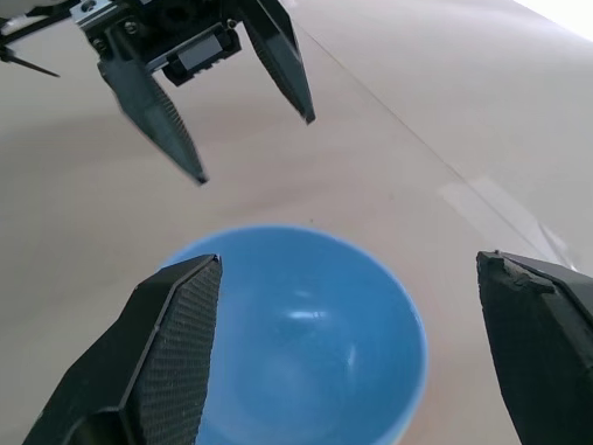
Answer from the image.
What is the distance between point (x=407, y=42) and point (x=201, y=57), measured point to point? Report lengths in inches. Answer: Just about 18.7 inches.
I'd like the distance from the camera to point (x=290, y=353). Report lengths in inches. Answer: Around 10.4 inches.
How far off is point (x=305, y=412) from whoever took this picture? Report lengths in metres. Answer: Its depth is about 0.245 metres.
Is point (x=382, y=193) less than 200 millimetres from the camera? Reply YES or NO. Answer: NO.
